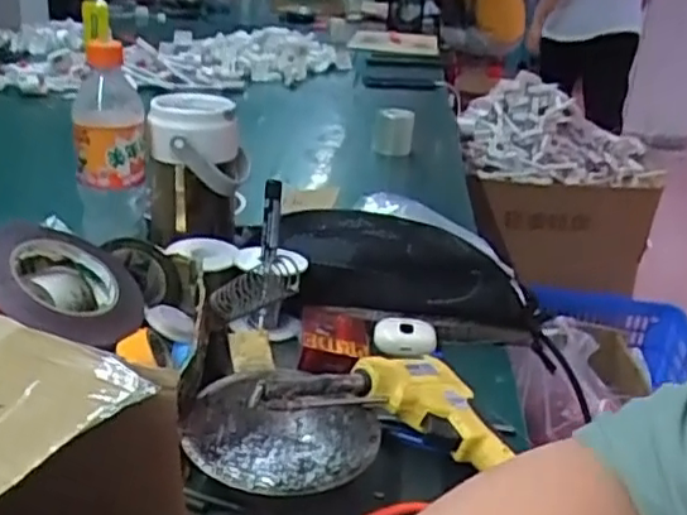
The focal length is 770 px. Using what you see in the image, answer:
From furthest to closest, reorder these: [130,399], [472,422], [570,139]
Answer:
[570,139] > [472,422] > [130,399]

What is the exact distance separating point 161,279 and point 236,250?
0.075 m

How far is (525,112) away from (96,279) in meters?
1.362

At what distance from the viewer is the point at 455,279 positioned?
0.708 meters

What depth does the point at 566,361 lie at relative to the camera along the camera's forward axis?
677 mm

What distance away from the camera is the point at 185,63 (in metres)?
1.549

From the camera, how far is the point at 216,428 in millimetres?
530

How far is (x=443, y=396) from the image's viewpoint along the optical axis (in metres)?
0.539

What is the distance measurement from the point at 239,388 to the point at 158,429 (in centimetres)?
20.0

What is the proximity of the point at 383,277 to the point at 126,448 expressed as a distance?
1.262 feet

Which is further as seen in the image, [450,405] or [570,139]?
[570,139]

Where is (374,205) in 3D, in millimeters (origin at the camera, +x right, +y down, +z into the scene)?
(35, -60, 881)

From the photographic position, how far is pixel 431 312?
71.3 cm

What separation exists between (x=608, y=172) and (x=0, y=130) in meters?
1.291

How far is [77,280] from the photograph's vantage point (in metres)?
0.611

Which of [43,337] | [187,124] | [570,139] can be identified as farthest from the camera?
[570,139]

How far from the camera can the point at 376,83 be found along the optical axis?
1664 millimetres

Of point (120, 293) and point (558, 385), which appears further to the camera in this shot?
point (558, 385)

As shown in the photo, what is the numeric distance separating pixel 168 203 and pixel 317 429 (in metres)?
0.305

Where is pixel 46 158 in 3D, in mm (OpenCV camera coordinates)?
(-560, -187, 1428)

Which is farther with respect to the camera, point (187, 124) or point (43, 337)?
point (187, 124)

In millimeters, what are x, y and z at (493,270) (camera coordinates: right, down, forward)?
(136, 12, 706)

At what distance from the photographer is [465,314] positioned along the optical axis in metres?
0.698
